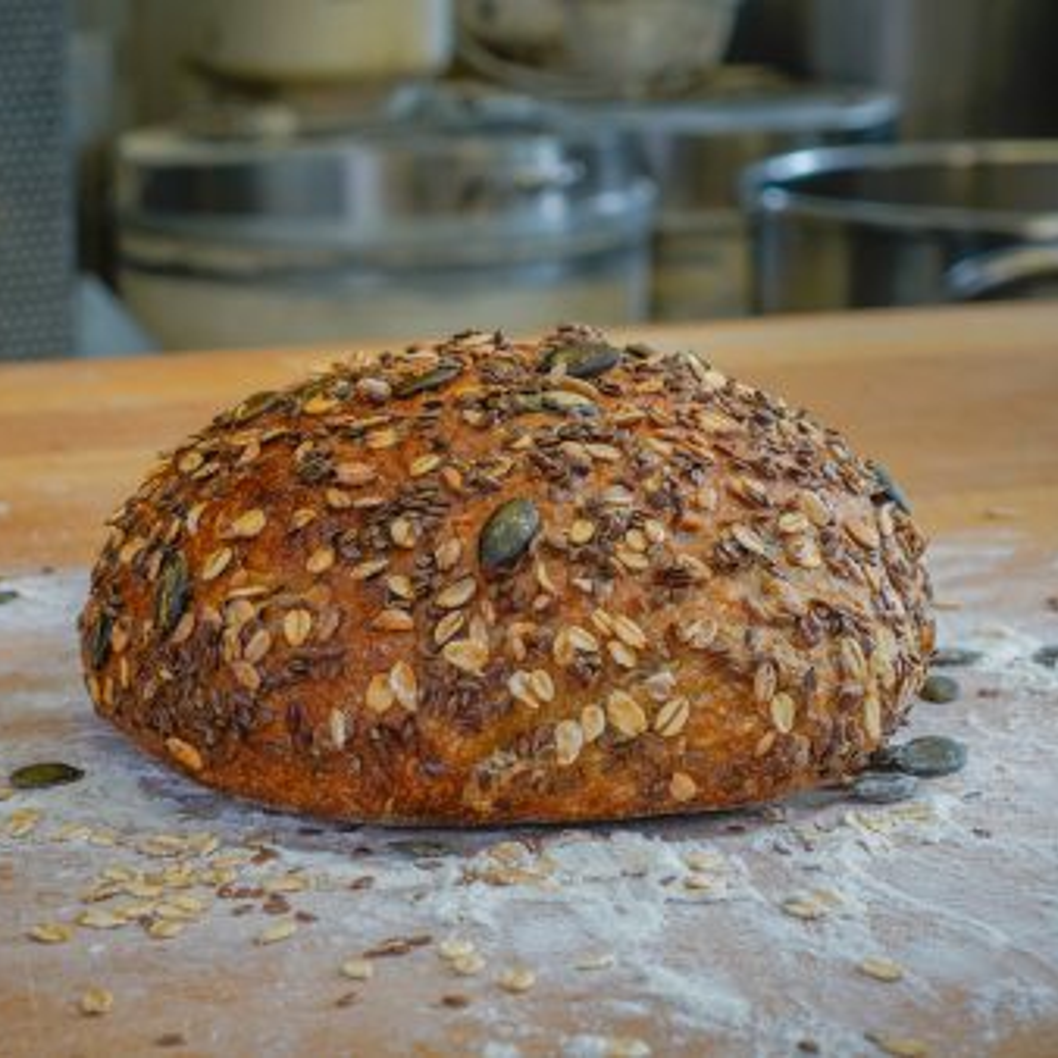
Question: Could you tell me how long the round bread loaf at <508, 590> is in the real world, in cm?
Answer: 17.5

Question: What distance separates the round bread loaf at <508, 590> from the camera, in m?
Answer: 0.759

